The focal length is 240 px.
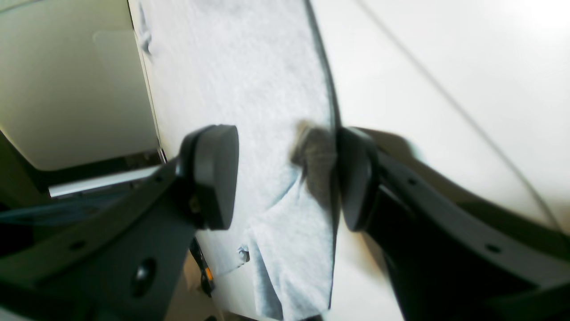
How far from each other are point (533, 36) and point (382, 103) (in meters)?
0.044

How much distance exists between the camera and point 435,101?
0.078 meters

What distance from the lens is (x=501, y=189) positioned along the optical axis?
0.070 metres

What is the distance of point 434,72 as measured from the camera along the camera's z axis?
7.6 cm

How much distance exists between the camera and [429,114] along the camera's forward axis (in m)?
0.081

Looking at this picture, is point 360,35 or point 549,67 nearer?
point 549,67

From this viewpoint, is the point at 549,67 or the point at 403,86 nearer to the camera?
the point at 549,67

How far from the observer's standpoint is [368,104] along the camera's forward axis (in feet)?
0.324

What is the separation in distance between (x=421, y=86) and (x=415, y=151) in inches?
0.86

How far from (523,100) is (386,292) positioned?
0.108 m

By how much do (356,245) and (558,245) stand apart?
8.2 cm

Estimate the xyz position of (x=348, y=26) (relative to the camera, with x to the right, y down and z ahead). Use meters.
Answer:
(0.025, -0.053, 0.096)

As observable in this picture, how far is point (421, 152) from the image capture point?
0.084 meters

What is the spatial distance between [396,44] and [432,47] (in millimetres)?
12

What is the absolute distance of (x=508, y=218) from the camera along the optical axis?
69mm

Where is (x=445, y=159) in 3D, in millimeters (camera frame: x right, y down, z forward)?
(53, 0, 81)

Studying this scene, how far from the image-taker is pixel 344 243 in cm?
13.8

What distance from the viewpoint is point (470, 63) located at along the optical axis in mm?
67

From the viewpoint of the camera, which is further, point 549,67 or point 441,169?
point 441,169

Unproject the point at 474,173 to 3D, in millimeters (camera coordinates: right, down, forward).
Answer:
(58, 4, 75)
